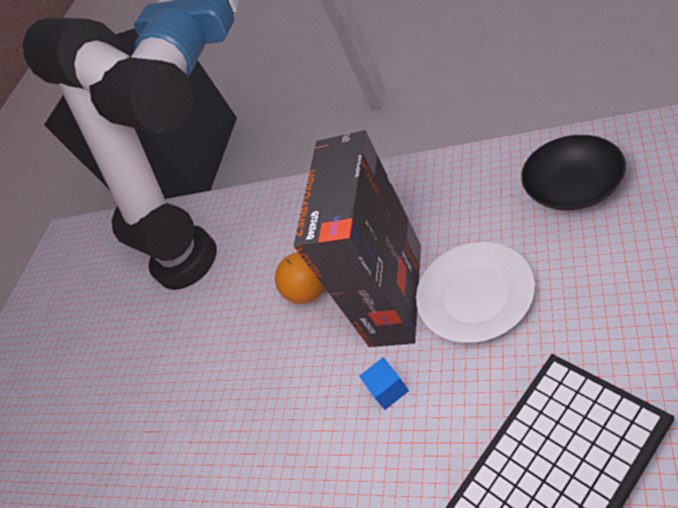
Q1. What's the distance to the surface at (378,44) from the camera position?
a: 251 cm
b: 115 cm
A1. a

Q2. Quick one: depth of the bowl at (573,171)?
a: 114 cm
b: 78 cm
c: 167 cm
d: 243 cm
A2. b

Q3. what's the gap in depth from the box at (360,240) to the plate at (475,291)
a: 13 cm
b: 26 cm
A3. a

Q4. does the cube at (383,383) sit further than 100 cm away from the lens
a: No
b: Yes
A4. a

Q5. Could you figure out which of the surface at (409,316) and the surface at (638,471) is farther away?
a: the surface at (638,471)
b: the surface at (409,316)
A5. b

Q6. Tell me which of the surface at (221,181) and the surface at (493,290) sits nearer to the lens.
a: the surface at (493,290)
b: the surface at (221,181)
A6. a

